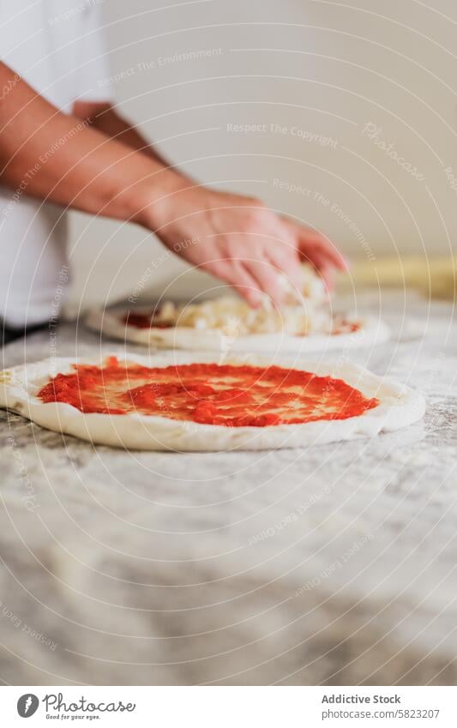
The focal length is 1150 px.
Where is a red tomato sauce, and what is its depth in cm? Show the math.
Pixel: (207, 393)
Opposite edges: (43, 388), (377, 400)
Apparent size = sqrt((377 - 43)**2 + (400 - 388)**2) = 334 px
Real size ~ 25.7 cm
Distance from the camera = focal length * real size / apparent size = 1150 * 25.7 / 334 = 88.5 cm
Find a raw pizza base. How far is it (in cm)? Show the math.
Pixel: (235, 345)
Opposite edges: (86, 321), (387, 339)
Apparent size = sqrt((387 - 86)**2 + (339 - 321)**2) = 302 px
Real size ~ 27.6 cm
Distance from the camera = focal length * real size / apparent size = 1150 * 27.6 / 302 = 105.1 cm
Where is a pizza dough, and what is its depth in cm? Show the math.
Pixel: (245, 325)
Opposite edges: (88, 325), (384, 325)
Apparent size = 384 - 88 = 296 px
Real size ~ 27.8 cm
Distance from the camera = focal length * real size / apparent size = 1150 * 27.8 / 296 = 108.0 cm
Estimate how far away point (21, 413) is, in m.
0.852
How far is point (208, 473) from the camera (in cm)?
78.4
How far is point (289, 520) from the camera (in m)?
0.745
